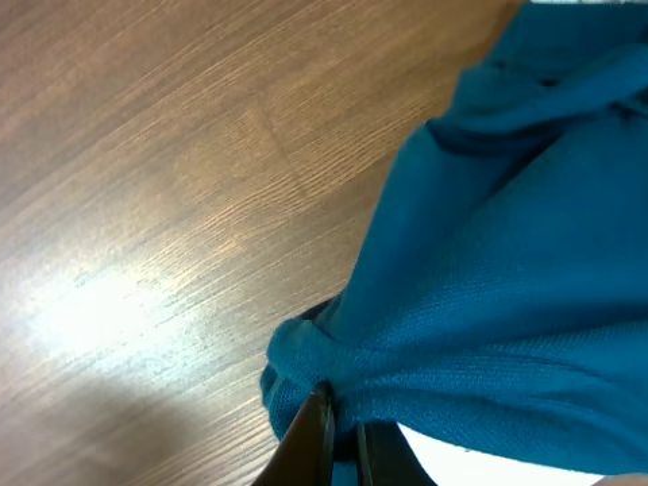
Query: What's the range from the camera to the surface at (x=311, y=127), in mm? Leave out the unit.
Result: 371
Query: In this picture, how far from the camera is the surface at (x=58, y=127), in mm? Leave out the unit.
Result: 412
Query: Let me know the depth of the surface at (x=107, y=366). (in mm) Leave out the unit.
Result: 422
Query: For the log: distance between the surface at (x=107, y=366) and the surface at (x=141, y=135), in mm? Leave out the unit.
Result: 217
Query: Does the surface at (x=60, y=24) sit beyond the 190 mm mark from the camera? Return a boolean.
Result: True
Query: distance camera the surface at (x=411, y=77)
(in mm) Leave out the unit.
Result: 353
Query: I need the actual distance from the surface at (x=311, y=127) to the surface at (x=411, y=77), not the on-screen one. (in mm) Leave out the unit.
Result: 92
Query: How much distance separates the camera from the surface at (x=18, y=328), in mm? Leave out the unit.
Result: 436
